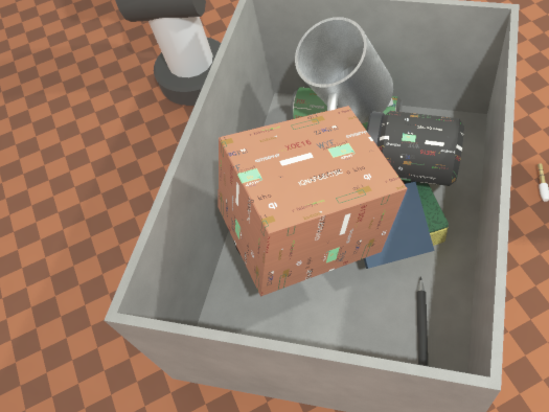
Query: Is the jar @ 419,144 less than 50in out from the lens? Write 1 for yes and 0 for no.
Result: 1
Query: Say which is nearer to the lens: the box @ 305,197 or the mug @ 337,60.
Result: Pretty sure it's the box.
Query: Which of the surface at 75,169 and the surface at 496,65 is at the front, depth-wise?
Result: Should be the surface at 496,65.
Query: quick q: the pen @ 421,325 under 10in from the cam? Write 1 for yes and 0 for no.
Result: 0
